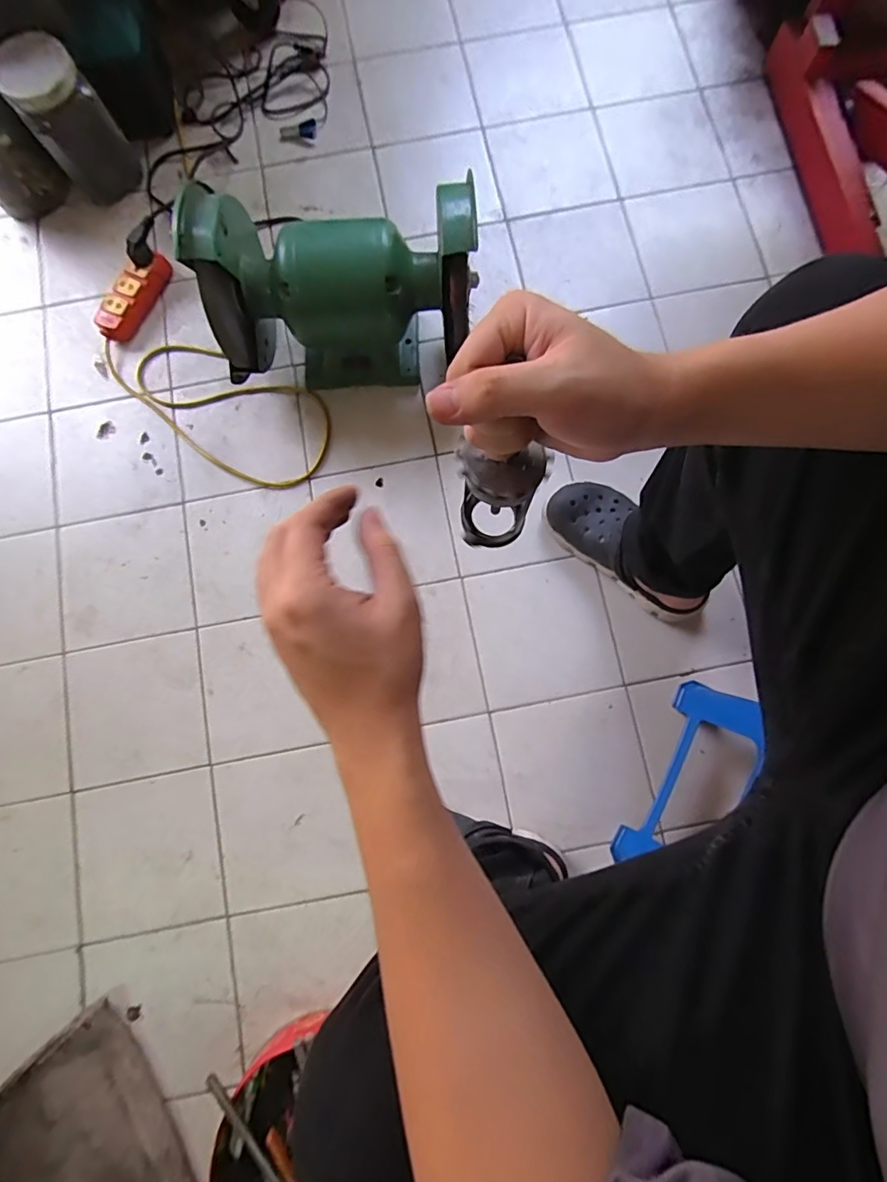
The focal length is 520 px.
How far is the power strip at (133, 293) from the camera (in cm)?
85.4
